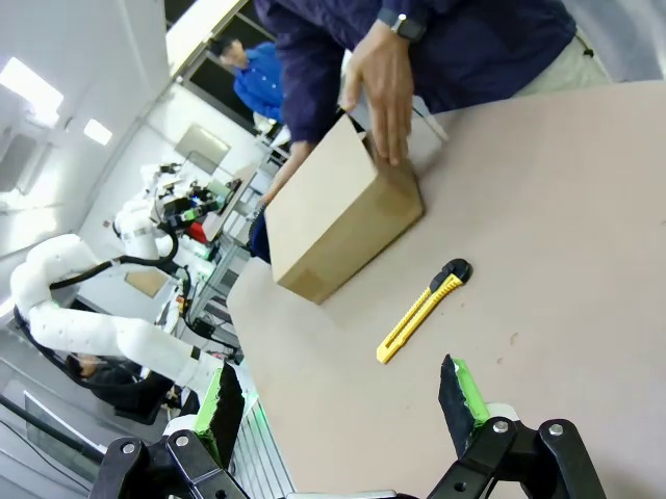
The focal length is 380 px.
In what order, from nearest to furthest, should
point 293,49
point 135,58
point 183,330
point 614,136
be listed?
point 614,136
point 293,49
point 183,330
point 135,58

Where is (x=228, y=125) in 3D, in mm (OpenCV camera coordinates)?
(-1700, -2144, 5720)

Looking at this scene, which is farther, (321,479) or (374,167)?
(374,167)

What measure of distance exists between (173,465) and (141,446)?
0.011m

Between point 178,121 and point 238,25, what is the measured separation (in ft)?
6.960

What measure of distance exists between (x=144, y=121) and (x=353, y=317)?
19.615 ft

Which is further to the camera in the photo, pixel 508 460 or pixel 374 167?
pixel 374 167

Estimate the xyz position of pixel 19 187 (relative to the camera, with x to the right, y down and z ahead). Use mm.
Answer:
(-2742, -613, 2445)

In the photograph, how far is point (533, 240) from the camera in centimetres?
33.0

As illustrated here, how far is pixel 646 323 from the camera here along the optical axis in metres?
0.197

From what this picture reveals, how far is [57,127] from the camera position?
8.610ft

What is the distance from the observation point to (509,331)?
0.303 m

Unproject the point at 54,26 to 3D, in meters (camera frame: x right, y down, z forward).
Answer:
(-1.834, -1.522, 1.643)

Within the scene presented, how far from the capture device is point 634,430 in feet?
0.552

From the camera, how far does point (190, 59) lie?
209.32 inches

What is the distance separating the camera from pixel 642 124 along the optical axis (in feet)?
0.864

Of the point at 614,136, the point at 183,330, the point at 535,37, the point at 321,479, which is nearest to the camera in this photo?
the point at 614,136

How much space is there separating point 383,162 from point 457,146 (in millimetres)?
122

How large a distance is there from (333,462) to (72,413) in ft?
12.685

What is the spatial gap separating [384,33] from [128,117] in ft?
17.199

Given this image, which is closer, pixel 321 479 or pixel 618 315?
pixel 618 315

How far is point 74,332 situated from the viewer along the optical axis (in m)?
0.820

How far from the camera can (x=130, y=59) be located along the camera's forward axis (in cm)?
325.9
